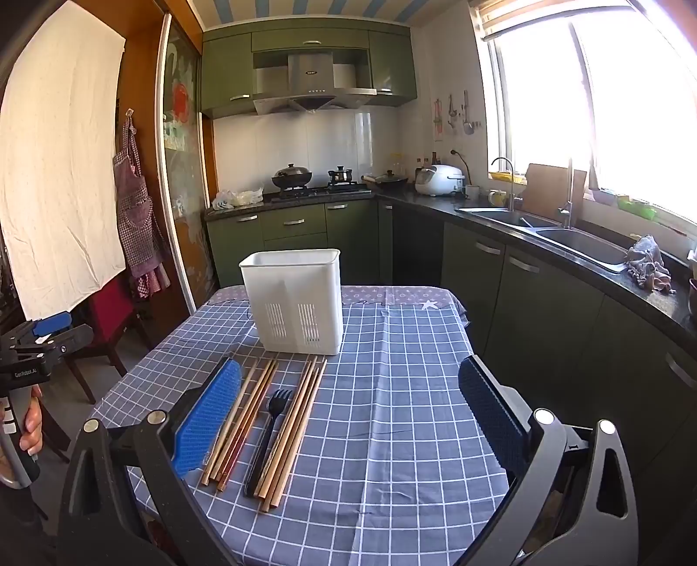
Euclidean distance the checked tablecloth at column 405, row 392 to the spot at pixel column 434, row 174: 156.9 cm
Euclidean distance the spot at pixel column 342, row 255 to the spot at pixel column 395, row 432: 183.2 cm
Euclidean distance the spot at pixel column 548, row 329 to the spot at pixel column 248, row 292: 79.3 cm
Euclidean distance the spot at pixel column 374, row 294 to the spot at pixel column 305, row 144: 202.7 cm
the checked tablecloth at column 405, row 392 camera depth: 33.6 cm
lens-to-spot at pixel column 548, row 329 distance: 62.3 cm
